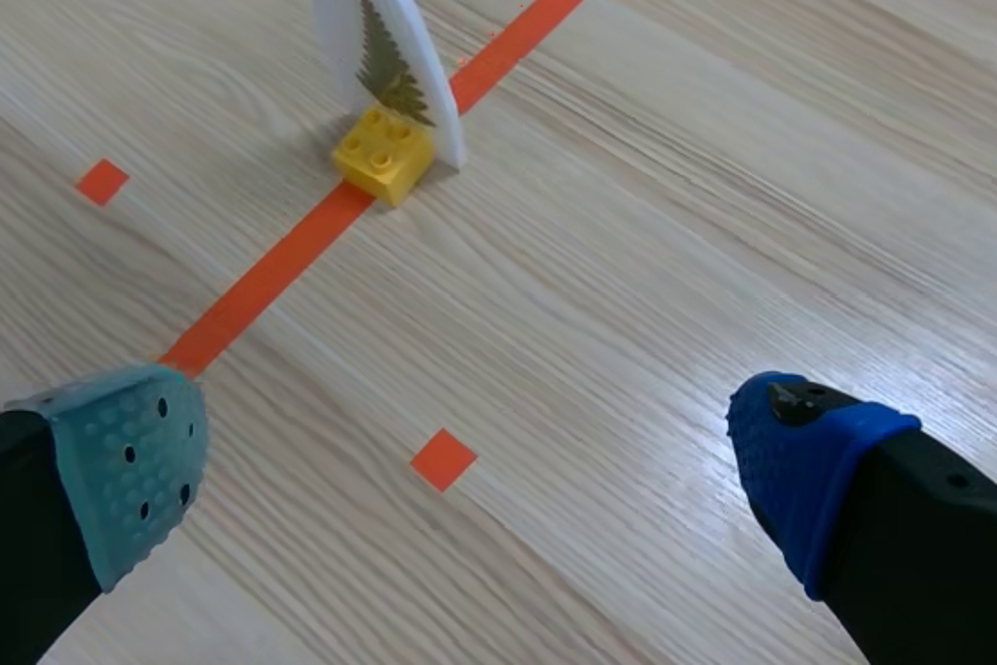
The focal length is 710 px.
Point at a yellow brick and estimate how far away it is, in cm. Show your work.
Location: (384, 155)
Edges: (360, 186), (410, 120)
Size in the image = sqrt((410 - 360)^2 + (186 - 120)^2) = 83 px
Real size: about 3.7 cm
Distance from the camera = focal length * real size / size in the image = 710 * 3.7 / 83 = 31.7 cm
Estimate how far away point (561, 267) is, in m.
0.312
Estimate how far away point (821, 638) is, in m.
0.256
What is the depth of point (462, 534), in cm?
27.2
